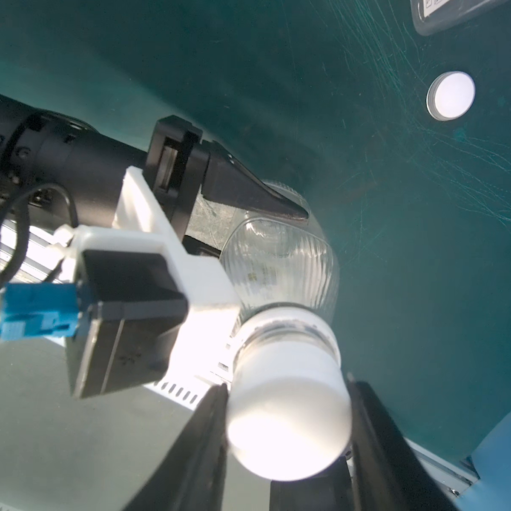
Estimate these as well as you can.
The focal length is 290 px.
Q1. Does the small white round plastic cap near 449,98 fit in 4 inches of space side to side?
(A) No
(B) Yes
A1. (B) Yes

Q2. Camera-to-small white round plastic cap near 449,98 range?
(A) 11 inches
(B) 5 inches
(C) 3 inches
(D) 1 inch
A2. (A) 11 inches

